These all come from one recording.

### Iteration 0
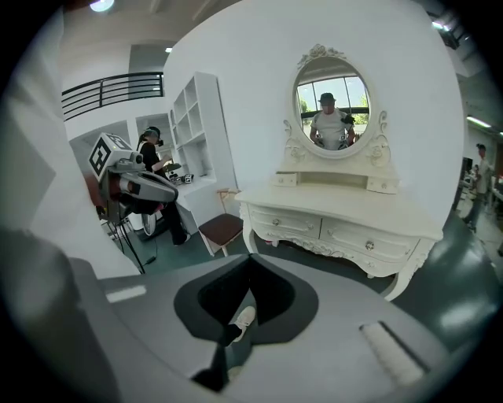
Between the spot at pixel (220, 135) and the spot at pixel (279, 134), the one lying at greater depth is the spot at pixel (220, 135).
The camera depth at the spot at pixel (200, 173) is 171.5 centimetres.
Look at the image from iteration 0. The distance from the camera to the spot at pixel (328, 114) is 56.7 centimetres.
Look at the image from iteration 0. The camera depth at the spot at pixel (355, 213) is 36.3 centimetres.

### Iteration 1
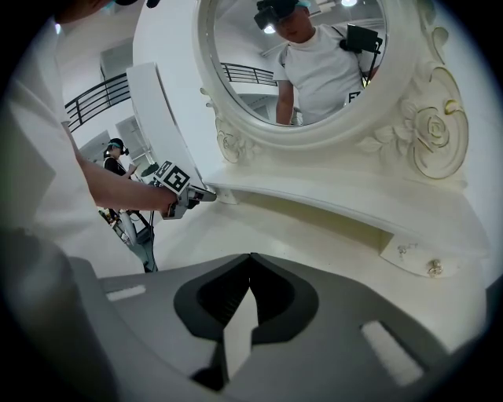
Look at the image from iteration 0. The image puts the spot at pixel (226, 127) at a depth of 115.9 centimetres.
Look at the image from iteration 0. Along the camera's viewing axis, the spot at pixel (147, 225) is 109.0 centimetres out.
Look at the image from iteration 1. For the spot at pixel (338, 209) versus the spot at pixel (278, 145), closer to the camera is the spot at pixel (338, 209).
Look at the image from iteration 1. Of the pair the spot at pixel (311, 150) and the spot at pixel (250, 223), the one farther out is the spot at pixel (250, 223).
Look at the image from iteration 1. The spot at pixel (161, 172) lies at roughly 27.2 centimetres from the camera.
